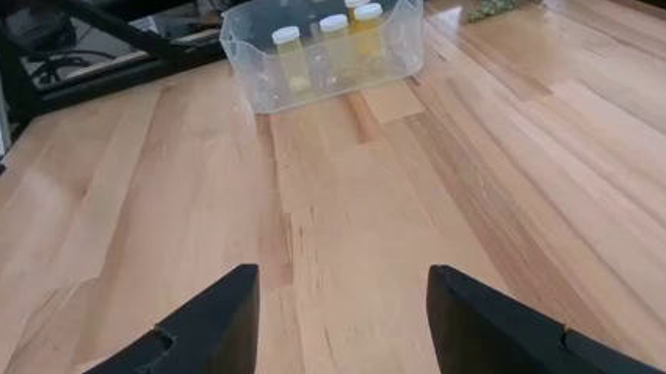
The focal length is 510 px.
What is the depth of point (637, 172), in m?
0.311
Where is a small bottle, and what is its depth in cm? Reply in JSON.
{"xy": [285, 39], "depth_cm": 48.7}
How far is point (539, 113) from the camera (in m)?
0.392
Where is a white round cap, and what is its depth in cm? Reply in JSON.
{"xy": [334, 22], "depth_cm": 48.9}
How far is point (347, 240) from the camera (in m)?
0.329
